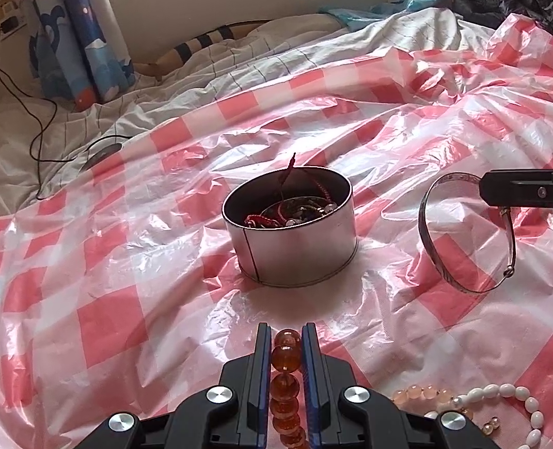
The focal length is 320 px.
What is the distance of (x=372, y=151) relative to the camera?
34.3 cm

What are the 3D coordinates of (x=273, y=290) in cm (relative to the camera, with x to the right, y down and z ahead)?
(-0.2, 4.6, 22.2)

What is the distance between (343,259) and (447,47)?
29.40 inches

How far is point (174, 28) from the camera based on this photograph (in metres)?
0.830

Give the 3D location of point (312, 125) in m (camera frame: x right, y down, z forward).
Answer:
(0.047, -0.132, 0.409)

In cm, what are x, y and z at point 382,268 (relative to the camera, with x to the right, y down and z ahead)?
(7.2, 2.9, 20.6)

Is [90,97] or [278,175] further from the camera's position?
[90,97]

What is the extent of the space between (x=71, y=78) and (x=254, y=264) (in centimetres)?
74.5

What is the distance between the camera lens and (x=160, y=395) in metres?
0.177

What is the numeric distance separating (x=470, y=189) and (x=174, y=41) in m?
0.952

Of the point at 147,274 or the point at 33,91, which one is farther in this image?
the point at 33,91

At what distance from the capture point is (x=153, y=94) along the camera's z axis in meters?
0.709

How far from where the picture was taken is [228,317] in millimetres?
205

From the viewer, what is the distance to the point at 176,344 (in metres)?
0.196

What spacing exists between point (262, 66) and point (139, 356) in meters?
0.631

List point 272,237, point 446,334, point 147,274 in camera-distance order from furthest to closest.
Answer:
1. point 147,274
2. point 272,237
3. point 446,334

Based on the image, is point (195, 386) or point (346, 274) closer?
point (195, 386)

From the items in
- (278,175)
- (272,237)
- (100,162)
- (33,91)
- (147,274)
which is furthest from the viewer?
(33,91)

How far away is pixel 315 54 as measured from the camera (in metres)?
0.630

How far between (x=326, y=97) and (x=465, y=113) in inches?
8.19

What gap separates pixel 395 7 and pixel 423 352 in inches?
51.63

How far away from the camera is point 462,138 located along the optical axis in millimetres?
290

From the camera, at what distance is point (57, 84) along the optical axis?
0.648m
